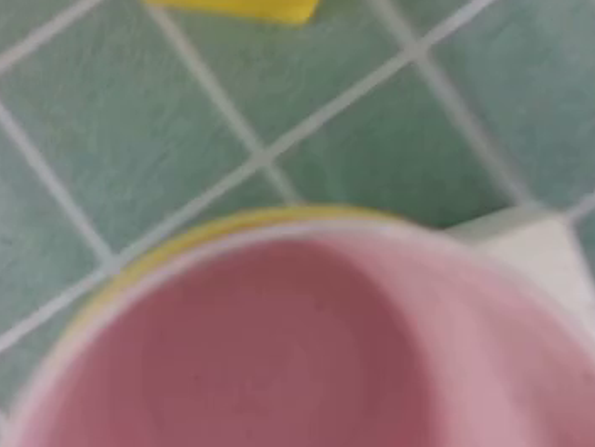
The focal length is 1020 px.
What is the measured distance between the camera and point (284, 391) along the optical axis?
0.211 meters

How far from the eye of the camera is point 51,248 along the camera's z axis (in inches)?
8.80

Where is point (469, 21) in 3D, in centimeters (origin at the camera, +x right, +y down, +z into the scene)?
(3.8, -4.5, 23.1)

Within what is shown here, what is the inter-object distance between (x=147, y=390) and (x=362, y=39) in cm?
9.0

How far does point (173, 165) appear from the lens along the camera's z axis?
0.740 feet

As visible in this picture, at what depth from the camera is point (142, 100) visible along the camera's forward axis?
22.5cm

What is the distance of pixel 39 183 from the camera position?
0.732 feet

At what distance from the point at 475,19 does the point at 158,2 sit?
7.0 centimetres

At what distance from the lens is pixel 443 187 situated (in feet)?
0.757

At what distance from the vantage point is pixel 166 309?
208 mm

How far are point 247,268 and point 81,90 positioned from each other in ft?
0.182

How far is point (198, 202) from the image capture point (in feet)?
0.742

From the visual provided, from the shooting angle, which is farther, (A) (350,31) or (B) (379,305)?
(A) (350,31)

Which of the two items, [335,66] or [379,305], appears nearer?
[379,305]

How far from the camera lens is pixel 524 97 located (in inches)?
9.13

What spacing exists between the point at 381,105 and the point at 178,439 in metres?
0.085

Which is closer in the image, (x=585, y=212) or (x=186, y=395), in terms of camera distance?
(x=186, y=395)

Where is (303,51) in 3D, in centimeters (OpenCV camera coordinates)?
(0.1, -3.8, 22.8)

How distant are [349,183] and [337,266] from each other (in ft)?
0.097

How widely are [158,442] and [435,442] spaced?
0.056 metres

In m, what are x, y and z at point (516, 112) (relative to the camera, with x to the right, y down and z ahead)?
(0.049, -0.025, 0.232)
